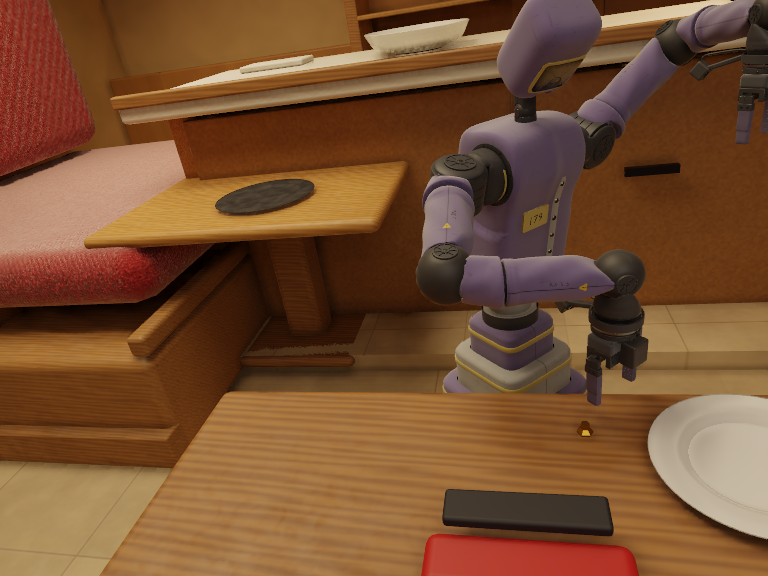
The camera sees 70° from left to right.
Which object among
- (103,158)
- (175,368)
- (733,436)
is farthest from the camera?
(103,158)

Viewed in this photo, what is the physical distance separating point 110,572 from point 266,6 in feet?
15.19

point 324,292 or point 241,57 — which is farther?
point 241,57

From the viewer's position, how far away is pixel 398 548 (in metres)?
0.65

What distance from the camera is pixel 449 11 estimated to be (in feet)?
12.72

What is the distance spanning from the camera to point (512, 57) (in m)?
0.86

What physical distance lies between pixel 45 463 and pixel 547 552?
2096 millimetres

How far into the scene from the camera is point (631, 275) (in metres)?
0.68

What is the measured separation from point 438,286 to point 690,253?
1.80 metres

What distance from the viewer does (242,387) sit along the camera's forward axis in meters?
2.30

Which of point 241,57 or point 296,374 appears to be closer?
point 296,374

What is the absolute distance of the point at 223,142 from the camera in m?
2.27

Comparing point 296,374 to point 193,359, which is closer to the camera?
point 193,359

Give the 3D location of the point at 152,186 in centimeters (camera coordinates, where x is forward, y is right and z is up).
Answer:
(254.1, -106.8, 46.8)

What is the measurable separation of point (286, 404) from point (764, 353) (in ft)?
5.84

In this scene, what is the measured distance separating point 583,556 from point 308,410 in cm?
47.2

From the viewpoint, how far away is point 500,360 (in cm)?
117.4

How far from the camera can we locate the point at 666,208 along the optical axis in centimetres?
206.0

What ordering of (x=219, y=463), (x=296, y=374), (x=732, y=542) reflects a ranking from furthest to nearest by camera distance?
(x=296, y=374) → (x=219, y=463) → (x=732, y=542)

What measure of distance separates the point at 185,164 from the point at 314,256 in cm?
70.3

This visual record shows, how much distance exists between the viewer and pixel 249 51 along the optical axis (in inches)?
182.58

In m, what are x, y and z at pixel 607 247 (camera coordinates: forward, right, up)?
(2.175, 0.882, 0.160)

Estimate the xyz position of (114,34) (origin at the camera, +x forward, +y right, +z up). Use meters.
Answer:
(4.790, -2.344, 2.204)
